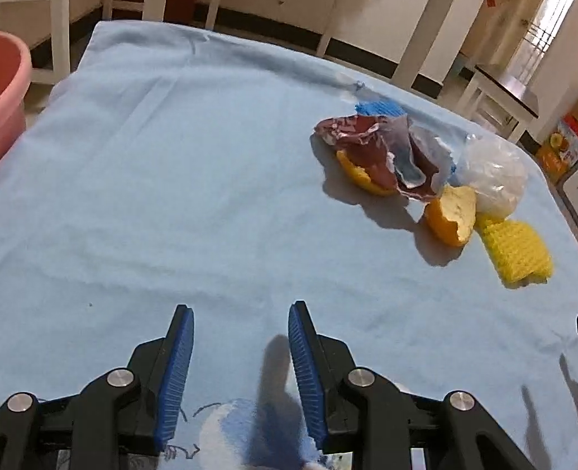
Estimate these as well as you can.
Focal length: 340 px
<question>what depth is the desk at (150, 214) at
I need it in m. A rough figure will do. Tell me briefly.</question>
<answer>Around 0.15 meters.</answer>
<question>nearer the camera? the surface at (532, 246) or the surface at (292, 76)
Answer in a sentence.</question>
<answer>It's the surface at (532, 246).</answer>
<question>What's the range from the camera to the surface at (410, 335)? I need it in m. A rough figure will do. Tell me briefly.</question>
<answer>Somewhere near 0.16 meters.</answer>
